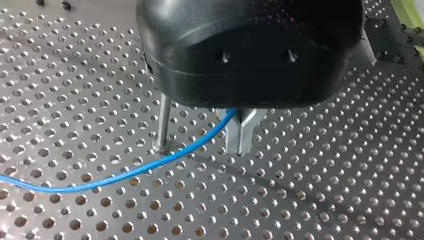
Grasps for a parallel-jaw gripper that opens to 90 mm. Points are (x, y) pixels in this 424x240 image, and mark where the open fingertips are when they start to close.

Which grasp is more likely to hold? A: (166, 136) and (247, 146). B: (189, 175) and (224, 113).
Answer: A

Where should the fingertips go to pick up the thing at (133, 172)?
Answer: [[118, 200], [125, 166]]

